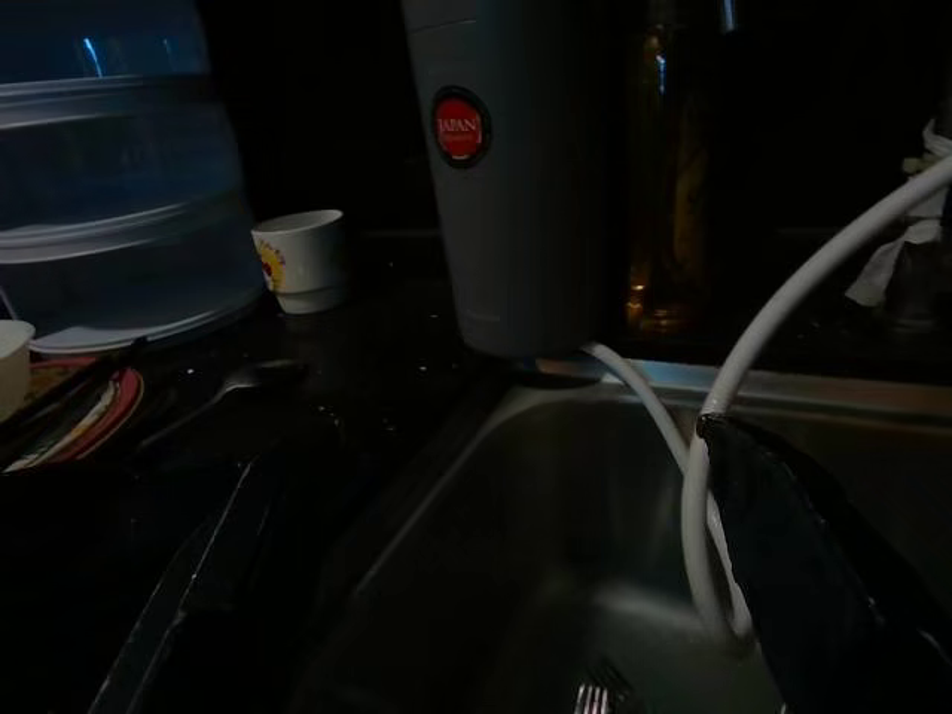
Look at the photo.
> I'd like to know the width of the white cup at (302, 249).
3.0 in.
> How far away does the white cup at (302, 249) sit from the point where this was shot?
21.3 in.
